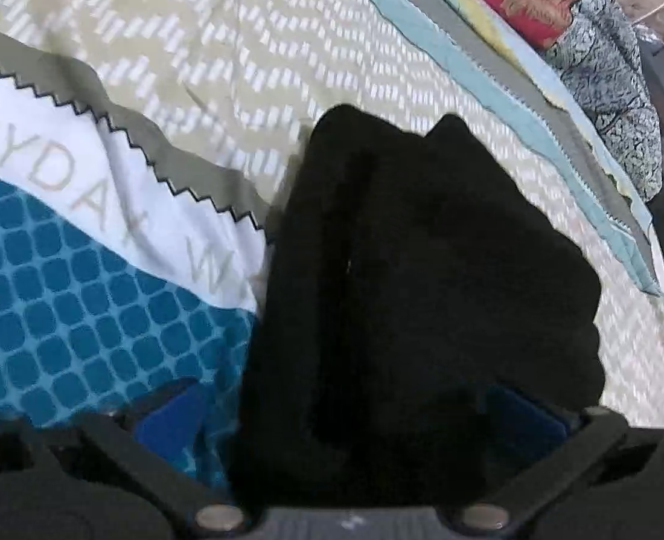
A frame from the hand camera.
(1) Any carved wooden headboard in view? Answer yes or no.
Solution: no
(2) Where in the image do you see the bed, and how far from the camera (in cm)?
Solution: (160, 14), 17 centimeters
